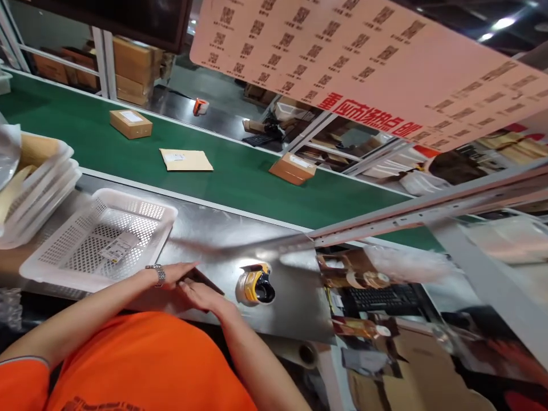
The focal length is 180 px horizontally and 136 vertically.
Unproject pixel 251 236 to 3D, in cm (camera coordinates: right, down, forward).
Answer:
(-10.4, 19.6, 91.0)

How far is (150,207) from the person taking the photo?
60.2 centimetres

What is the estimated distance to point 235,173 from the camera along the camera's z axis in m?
1.17

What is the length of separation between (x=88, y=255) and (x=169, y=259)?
0.936ft

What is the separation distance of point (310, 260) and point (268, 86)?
3.141 feet

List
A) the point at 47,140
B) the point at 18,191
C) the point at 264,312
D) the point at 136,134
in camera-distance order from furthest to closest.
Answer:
the point at 136,134 > the point at 264,312 > the point at 47,140 > the point at 18,191

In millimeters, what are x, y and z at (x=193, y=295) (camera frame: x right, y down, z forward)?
(-193, 306, 424)

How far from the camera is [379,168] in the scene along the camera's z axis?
224.8 centimetres

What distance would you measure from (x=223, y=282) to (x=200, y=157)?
87.8cm

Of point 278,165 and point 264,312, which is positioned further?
point 278,165

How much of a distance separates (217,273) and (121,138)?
1.13 m

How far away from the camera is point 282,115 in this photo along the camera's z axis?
1978 millimetres

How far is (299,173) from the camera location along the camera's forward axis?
4.478 feet

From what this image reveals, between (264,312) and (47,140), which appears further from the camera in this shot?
(264,312)

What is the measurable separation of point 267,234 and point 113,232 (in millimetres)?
716

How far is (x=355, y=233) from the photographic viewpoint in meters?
1.04

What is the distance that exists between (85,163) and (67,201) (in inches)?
16.64

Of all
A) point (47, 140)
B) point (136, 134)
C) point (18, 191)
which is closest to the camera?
point (18, 191)

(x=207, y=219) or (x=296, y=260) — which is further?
(x=296, y=260)

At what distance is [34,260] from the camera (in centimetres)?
27.2

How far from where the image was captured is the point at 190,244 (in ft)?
2.25

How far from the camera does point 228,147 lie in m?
1.31

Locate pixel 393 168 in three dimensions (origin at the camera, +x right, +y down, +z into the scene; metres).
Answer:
(1.041, -0.469, 2.360)
